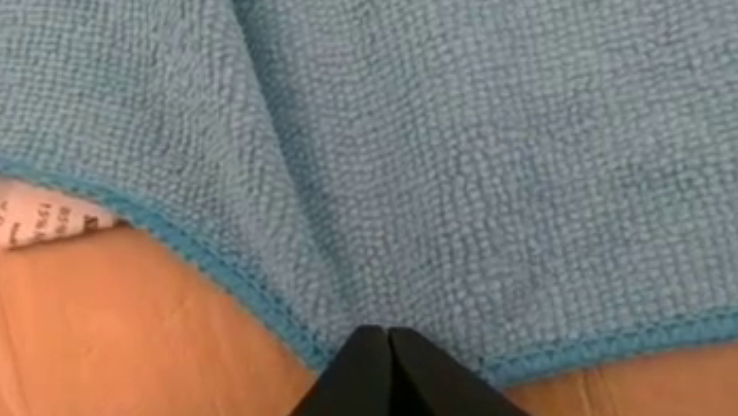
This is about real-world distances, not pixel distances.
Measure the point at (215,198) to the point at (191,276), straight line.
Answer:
The direct distance between the point at (215,198) and the point at (191,276) works out to 14 mm.
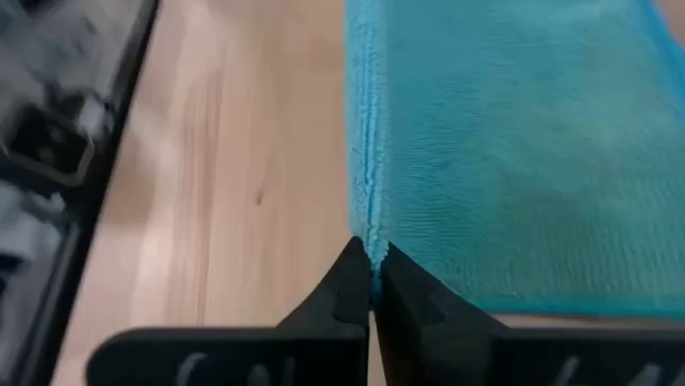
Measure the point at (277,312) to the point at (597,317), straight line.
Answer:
The direct distance between the point at (277,312) and the point at (597,317) works out to 111 mm.
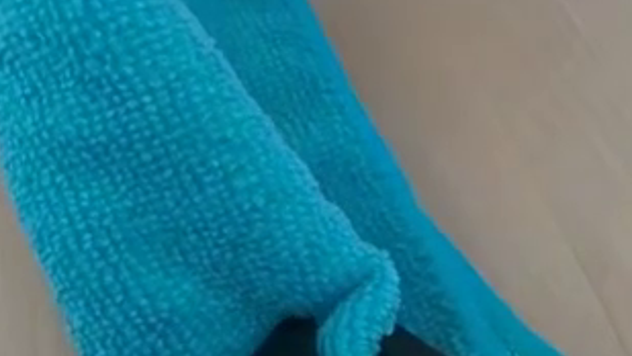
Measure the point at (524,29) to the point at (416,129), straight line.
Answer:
The direct distance between the point at (524,29) and the point at (416,129) works out to 35 mm.
